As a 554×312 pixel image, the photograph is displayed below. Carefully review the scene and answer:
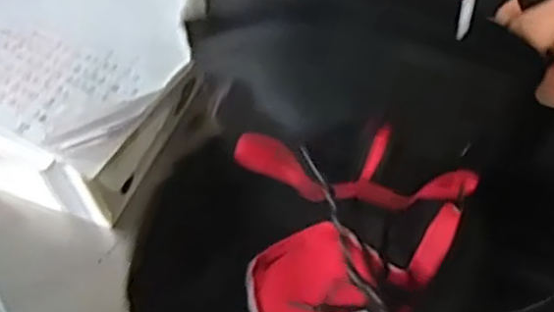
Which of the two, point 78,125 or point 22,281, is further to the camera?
point 22,281

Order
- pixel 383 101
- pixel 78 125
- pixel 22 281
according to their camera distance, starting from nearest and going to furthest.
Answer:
pixel 383 101, pixel 78 125, pixel 22 281

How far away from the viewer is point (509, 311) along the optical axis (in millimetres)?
328

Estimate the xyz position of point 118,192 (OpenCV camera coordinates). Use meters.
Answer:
(-0.121, 0.030, 0.544)

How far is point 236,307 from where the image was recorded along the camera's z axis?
0.390 m

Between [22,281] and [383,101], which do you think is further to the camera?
[22,281]

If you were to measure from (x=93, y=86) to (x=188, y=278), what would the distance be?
0.205 m

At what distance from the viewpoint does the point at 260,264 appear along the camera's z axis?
0.396m

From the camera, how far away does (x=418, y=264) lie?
0.352 m

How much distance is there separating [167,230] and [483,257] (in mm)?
184

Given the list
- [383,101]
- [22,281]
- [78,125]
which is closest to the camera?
[383,101]

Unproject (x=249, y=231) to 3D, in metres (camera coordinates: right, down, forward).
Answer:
(-0.016, 0.047, 0.427)

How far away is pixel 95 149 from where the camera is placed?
50.2 centimetres

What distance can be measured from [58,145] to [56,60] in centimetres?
8.3

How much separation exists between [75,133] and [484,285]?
1.013ft

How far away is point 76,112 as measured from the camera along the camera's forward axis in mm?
501

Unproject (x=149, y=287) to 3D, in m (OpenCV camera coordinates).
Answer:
(-0.068, 0.072, 0.376)

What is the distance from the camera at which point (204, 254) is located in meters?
0.406

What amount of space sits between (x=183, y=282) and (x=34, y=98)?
0.720 ft

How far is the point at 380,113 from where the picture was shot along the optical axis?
342 millimetres

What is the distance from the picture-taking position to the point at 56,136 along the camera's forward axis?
49.8 centimetres

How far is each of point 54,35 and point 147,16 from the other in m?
0.073
